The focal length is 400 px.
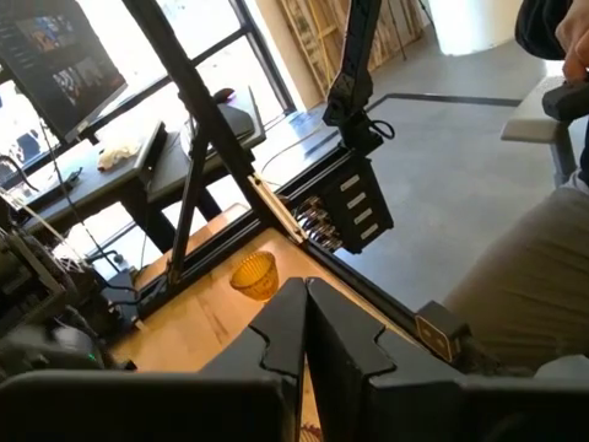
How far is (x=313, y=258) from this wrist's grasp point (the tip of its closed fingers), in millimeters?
542

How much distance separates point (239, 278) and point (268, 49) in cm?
331.8

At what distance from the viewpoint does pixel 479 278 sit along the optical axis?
0.75 metres

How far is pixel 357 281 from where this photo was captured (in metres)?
0.56

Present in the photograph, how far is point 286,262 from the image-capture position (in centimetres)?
67.3

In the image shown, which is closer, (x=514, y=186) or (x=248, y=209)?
(x=248, y=209)

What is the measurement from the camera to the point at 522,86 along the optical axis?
2.48 metres

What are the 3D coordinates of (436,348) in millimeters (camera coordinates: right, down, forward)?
(143, 130, 413)

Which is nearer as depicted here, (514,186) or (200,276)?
(200,276)

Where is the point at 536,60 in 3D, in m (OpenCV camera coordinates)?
(1.540, -1.022, 2.646)

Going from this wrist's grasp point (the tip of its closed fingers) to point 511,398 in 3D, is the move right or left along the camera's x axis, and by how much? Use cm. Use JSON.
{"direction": "right", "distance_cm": 1.7}

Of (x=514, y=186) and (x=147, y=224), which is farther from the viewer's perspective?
(x=514, y=186)

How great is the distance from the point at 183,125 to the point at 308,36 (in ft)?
8.22

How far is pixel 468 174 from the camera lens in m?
2.04

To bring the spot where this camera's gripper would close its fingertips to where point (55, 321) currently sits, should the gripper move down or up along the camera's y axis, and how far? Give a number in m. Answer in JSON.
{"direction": "down", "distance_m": 0.043}

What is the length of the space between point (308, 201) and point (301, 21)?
122.96 inches

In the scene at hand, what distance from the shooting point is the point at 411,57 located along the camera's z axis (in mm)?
3692

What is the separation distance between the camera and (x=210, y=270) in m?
0.75

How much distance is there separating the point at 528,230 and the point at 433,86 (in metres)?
2.55

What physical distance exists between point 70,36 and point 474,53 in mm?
2973

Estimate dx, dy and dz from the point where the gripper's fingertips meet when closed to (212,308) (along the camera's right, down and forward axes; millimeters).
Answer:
(-139, 127, 546)

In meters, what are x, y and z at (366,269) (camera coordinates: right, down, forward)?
(0.318, 0.219, 1.814)

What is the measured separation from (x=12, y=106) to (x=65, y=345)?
3.45 metres

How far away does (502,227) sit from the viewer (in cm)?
167.2

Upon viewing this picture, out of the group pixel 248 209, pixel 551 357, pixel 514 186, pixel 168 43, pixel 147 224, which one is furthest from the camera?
pixel 514 186

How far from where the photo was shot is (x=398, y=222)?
197.6 centimetres

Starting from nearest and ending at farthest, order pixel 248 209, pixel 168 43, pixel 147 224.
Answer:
1. pixel 168 43
2. pixel 248 209
3. pixel 147 224
